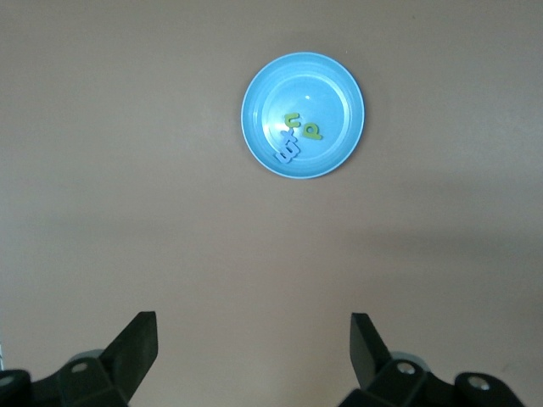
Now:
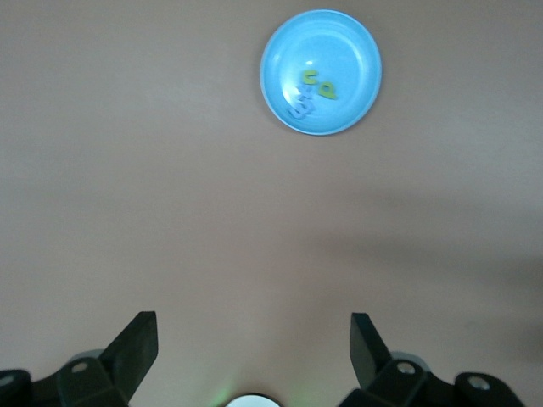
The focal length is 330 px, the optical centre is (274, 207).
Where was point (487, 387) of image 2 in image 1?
on the gripper
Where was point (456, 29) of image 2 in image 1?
[442, 53]
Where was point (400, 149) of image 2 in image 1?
[396, 184]
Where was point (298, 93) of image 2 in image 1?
[282, 137]
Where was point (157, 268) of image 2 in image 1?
[161, 323]
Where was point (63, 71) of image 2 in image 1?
[59, 140]
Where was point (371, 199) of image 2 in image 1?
[372, 239]
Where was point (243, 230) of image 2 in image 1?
[242, 280]
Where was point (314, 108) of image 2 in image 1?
[300, 151]
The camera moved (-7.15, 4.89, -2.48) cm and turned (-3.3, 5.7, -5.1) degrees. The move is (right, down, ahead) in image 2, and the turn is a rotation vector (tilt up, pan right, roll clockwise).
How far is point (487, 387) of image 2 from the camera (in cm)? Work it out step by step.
Match in image 1: it moves with the camera, so can't triangulate
Depth by eye: about 9.3 cm
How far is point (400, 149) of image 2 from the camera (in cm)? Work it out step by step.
Match in image 1: (396, 184)
Lens distortion: small
With the camera's turn undone = (396, 184) rotated by (3.3, -5.7, 5.1) degrees = (363, 175)
Disparity in x = 363 - 400 = -37 px
Pixels from centre = 363 - 274 = 89 px
Depth = (focal length * move right - pixels from centre * move ahead) / disparity = (330 * (-7.15) - 89 * (-2.48)) / (-37) = (-2359.5 - (-220.72)) / (-37) = -2138.78 / (-37) = 57.8 cm
